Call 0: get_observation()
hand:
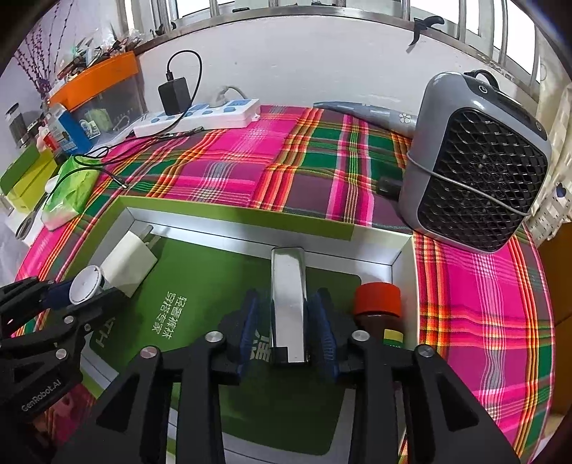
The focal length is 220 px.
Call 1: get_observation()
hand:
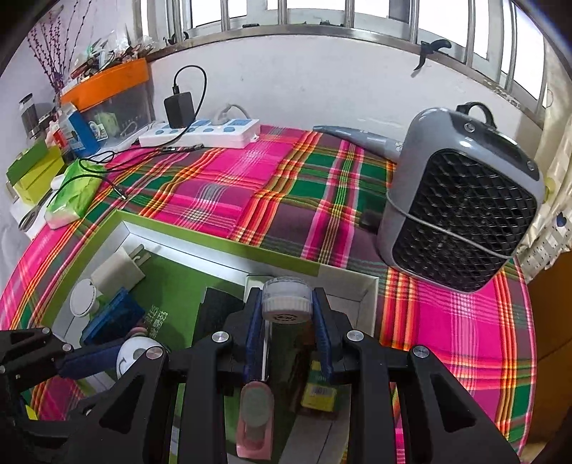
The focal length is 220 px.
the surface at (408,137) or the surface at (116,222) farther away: the surface at (116,222)
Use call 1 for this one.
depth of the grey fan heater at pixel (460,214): 102 millimetres
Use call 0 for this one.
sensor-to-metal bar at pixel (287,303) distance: 122 millimetres
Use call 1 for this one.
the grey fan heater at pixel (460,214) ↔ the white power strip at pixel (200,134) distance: 361 millimetres
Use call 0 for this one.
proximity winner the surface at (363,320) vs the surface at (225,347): the surface at (225,347)
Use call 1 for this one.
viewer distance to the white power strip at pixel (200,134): 313 millimetres
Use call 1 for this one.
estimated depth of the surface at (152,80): 417 millimetres
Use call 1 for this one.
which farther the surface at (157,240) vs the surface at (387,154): the surface at (387,154)
